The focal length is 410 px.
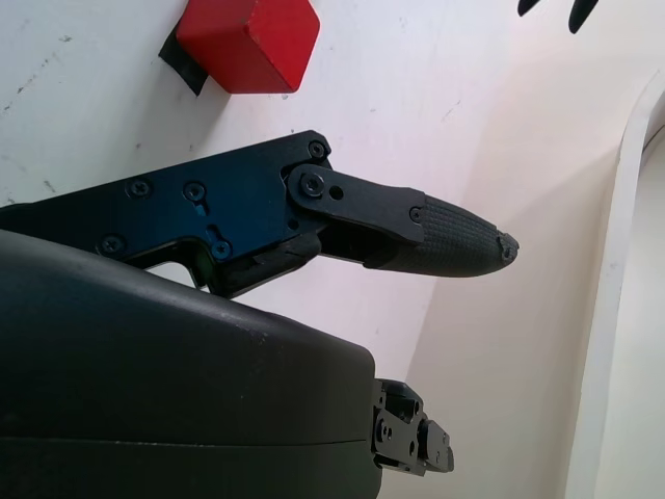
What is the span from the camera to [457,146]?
2.091 ft

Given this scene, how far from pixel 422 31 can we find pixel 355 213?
1.420 ft

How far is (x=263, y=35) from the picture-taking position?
0.183 m

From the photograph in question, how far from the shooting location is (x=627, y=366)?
2.242ft

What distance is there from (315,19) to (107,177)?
0.424 feet

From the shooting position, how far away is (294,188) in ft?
0.288

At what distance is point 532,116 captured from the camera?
2.612 feet

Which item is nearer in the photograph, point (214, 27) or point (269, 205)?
point (269, 205)

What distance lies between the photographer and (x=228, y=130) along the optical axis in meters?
0.237

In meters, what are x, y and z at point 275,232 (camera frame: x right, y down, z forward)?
(-0.014, -0.004, 0.085)

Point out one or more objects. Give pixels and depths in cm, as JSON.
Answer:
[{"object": "red block", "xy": [250, 36], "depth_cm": 17.8}]

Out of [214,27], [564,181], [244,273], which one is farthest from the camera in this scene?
[564,181]

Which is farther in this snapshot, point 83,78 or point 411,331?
point 411,331

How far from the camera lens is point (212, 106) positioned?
0.224m

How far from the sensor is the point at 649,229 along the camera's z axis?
73.7 centimetres

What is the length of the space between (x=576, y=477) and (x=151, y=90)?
632 mm

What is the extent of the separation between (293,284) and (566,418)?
58.6 centimetres

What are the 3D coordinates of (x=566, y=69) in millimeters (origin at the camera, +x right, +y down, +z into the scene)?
(452, -363, 810)
